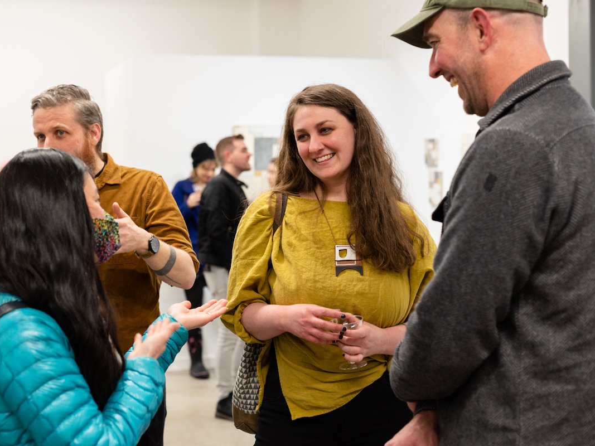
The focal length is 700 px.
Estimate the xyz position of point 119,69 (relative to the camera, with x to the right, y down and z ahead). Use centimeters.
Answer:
(-171, -147, 666)

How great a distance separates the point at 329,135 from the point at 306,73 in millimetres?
4761

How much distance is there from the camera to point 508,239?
119 centimetres

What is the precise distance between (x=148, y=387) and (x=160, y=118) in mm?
5107

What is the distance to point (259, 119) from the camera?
21.7ft

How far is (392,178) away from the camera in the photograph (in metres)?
2.27

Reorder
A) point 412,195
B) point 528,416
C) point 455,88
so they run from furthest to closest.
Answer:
point 412,195 → point 455,88 → point 528,416

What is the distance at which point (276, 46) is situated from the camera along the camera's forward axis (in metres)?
9.96

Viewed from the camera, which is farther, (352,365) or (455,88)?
(455,88)

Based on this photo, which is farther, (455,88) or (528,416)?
(455,88)

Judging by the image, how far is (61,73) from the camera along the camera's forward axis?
9.13 meters

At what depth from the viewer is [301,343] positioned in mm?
2096

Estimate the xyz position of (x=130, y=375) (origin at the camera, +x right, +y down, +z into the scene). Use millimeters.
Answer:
(-347, 317, 1441)

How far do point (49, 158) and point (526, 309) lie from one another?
38.8 inches

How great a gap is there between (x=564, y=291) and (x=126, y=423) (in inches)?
33.7

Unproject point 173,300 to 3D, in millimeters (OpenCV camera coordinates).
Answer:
(-1112, 694, 6241)

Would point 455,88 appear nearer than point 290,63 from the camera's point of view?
Yes

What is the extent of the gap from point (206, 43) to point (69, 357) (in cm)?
891

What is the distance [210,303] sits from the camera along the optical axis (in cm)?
185

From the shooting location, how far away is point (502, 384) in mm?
1238

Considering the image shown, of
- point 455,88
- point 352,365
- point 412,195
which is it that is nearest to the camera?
point 352,365

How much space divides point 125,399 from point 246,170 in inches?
164

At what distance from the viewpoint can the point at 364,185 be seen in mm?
2147
